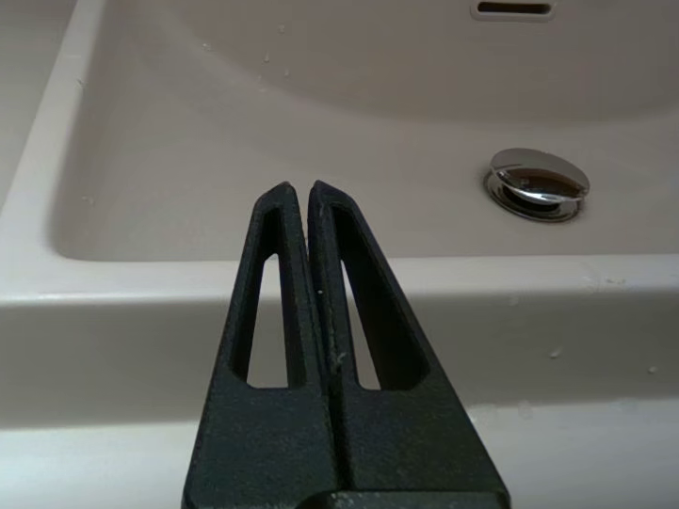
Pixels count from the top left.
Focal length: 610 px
### Hey, which is nearer the camera, the spot at (465,266) or the spot at (525,110)?
Should be the spot at (465,266).

### how far away is the spot at (579,502) from the camera in this shot
I need it in inches.
Somewhere near 7.8 inches.

### I'd like to know how much farther the spot at (192,53) is than the spot at (153,161) from where the camera is. I need it in inches.
It's 4.8 inches deeper.

### Need to know the nearer one: the spot at (529,400) or the spot at (392,17).
That's the spot at (529,400).

### I want to know how far the spot at (192,53) is from the spot at (529,400). I need it in inches.
Approximately 13.3 inches.

